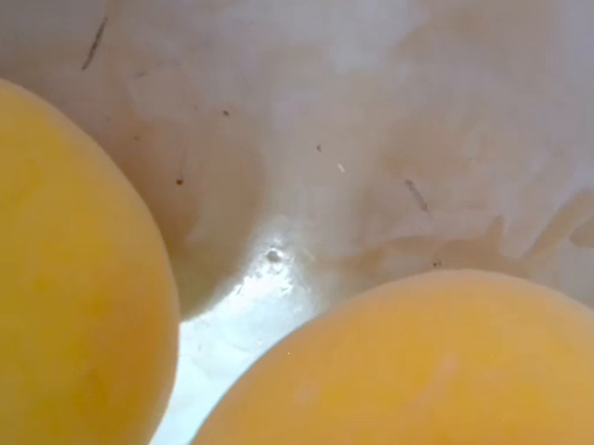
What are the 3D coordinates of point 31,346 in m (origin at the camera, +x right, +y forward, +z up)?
(-0.034, 0.090, -0.015)

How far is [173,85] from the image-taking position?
0.432 feet

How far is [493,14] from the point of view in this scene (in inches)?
4.41

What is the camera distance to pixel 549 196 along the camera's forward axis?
0.121m

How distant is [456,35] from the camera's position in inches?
4.53

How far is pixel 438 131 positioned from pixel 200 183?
5.3 centimetres

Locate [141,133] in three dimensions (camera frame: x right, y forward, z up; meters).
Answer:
(-0.031, 0.137, 0.018)

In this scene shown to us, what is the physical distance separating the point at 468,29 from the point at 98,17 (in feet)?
0.243

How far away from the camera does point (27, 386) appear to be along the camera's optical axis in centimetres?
9.0

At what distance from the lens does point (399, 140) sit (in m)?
0.125

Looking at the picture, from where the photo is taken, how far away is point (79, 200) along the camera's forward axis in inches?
3.86

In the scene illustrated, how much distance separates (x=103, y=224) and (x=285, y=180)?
4.4 cm

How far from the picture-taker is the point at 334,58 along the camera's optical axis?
122 millimetres

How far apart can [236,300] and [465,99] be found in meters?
0.069

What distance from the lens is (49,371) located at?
0.300 feet

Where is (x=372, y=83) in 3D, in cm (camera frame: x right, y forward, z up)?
(1.7, 12.2, 2.7)
